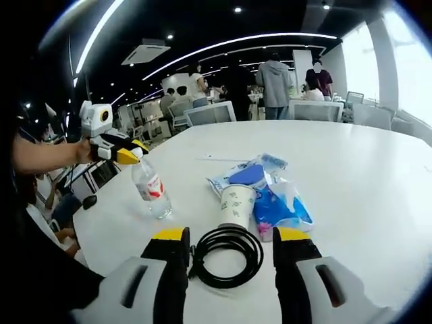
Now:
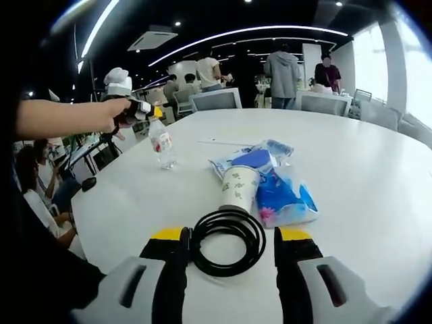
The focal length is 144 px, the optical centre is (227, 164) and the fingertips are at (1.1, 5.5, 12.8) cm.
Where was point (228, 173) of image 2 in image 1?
[226, 192]
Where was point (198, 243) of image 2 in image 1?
[201, 259]
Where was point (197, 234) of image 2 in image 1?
[200, 250]
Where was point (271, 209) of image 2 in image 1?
[268, 224]
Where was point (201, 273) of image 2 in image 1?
[205, 285]
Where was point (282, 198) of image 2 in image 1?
[277, 213]
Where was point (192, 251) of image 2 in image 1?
[195, 266]
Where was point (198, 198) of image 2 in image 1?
[198, 216]
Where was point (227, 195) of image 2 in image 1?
[225, 213]
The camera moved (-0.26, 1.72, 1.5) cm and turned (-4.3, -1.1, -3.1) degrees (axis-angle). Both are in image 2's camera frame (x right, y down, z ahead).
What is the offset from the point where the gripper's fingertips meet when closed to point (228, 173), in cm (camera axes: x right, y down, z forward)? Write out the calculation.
In image 1: (226, 192)
Lens distortion: small
Corrected for the turn = (226, 192) rotated by (4.3, 1.1, 3.1) degrees = (228, 181)
Disparity in y = 181 - 173 = 8 px, too small to triangulate
Depth: about 26.6 cm
Right of the camera = (x - centre x) * depth / focal length = (228 - 227) * 26.6 / 144 = 0.2 cm
Down from the camera = (y - centre y) * depth / focal length = (173 - 164) * 26.6 / 144 = 1.7 cm
From the fingertips = (right, down, depth) - fingertips = (0.2, 1.7, 26.6) - (1.1, 5.5, 12.8) = (-0.9, -3.8, 13.8) cm
Between the fingers? no
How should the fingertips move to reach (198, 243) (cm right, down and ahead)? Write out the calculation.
In image 1: (201, 259)
Lens distortion: too large to triangulate
Depth: about 20.0 cm
Right of the camera: about -4.7 cm
Down from the camera: about 12.5 cm
From the fingertips = (right, down, depth) - fingertips = (-4.7, 12.5, 20.0) - (1.1, 5.5, 12.8) = (-5.8, 7.0, 7.2) cm
Between the fingers? no
